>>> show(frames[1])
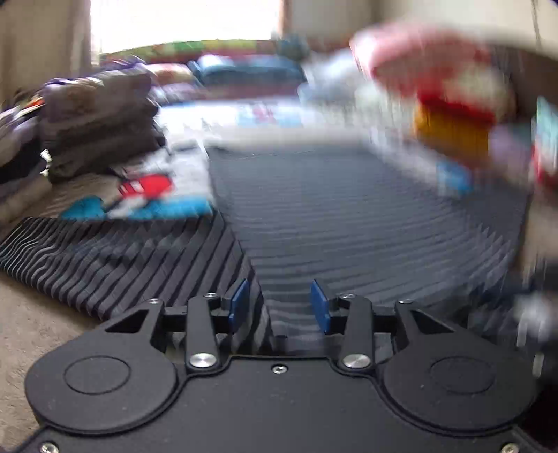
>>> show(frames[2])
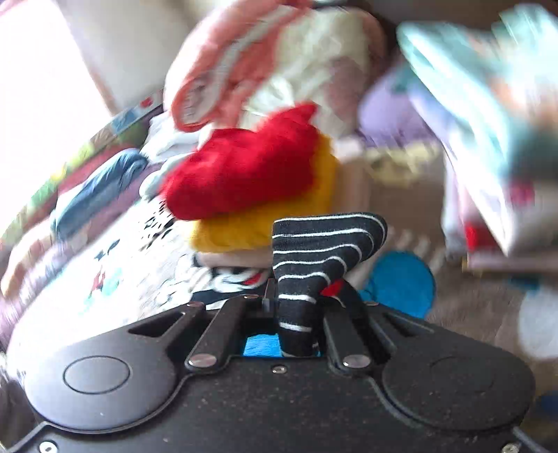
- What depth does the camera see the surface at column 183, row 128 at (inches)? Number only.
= 26.6
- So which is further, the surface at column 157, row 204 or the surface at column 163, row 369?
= surface at column 157, row 204
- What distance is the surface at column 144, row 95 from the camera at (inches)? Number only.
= 51.6
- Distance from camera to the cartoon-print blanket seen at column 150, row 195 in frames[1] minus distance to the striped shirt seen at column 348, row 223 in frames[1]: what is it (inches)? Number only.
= 2.1
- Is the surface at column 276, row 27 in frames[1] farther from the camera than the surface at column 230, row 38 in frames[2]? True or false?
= true
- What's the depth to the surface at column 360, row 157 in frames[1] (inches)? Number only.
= 15.5
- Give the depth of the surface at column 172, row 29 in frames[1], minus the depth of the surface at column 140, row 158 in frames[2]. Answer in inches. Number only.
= 9.1
